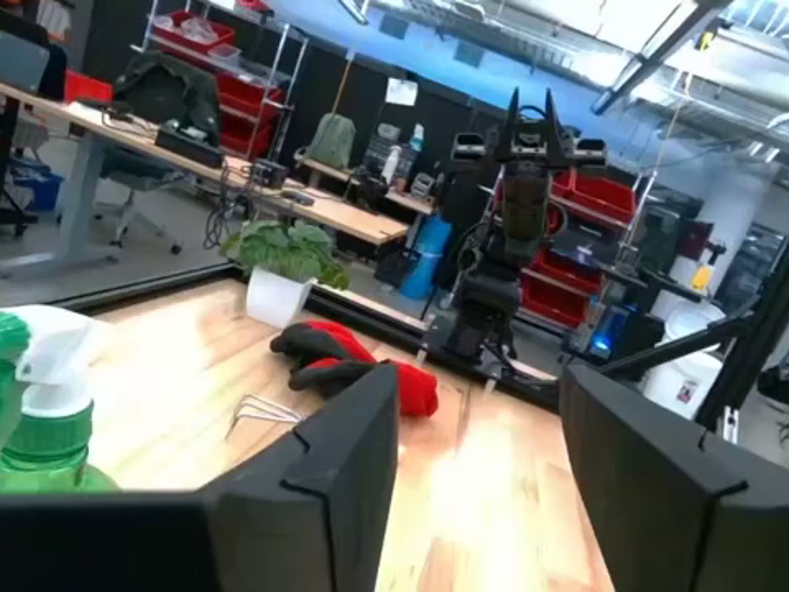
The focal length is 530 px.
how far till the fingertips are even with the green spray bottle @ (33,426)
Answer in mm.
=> 69mm.
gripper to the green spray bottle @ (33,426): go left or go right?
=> Left.
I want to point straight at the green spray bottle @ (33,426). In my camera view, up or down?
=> Down.
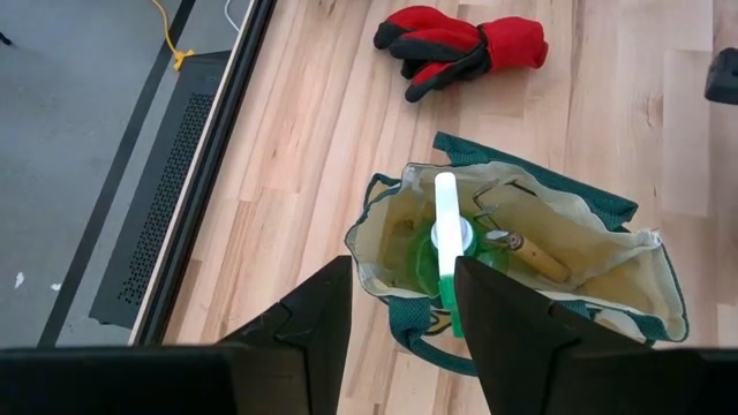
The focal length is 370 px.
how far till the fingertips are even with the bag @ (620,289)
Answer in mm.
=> 104mm.
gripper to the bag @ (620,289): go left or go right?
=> Right.
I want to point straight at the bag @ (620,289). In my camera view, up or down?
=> Down.
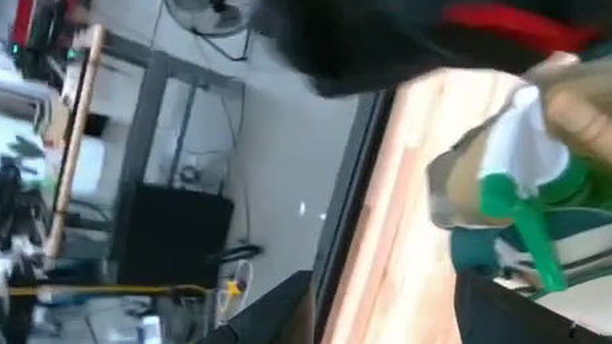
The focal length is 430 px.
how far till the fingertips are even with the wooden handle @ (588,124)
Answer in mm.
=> 124mm.
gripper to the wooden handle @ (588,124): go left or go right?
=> Right.
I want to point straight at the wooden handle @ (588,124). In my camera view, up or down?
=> Up.
